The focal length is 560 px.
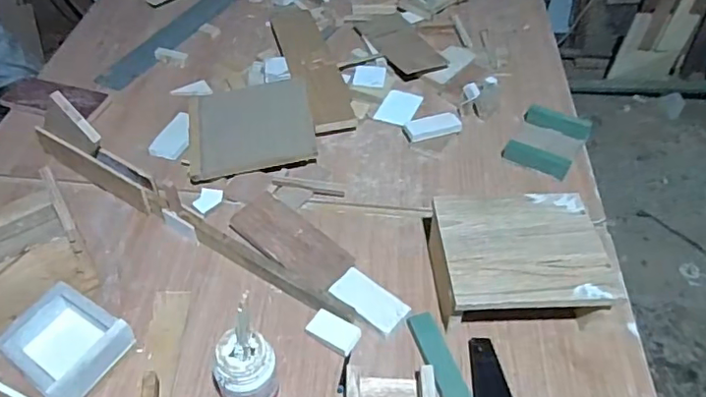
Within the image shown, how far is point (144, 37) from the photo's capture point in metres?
1.350

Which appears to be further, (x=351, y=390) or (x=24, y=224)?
(x=24, y=224)

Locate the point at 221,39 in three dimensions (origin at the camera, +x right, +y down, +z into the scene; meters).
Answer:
(-0.328, -0.393, 1.350)

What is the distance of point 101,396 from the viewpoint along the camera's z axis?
2.488 feet

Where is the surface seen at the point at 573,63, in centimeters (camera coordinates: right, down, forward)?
(92.3, -57.8, 249.5)

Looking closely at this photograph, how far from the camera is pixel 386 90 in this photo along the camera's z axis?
3.945 feet

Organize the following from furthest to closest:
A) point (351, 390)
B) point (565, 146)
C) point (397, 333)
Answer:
point (565, 146) → point (397, 333) → point (351, 390)

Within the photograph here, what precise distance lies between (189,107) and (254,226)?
13.54 inches

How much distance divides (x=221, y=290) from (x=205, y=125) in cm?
35.6

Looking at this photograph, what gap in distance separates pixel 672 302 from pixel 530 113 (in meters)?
0.944

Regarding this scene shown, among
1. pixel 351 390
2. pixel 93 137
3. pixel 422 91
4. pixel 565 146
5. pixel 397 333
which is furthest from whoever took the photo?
pixel 422 91

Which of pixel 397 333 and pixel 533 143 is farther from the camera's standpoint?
pixel 533 143

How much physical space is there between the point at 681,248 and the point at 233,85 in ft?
5.029

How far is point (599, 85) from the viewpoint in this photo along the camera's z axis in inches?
95.03

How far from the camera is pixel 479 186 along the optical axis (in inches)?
41.37

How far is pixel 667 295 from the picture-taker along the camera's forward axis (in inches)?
69.52

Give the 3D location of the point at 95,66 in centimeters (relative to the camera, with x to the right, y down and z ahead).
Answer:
(-60.8, -31.2, 125.6)

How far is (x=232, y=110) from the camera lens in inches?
43.33

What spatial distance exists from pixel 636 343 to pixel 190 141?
81.6 centimetres

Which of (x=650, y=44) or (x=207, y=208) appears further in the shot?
(x=650, y=44)

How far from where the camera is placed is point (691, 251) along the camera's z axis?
1.920 metres

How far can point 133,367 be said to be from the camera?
78.7 centimetres

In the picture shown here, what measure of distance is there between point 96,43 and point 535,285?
3.747 feet
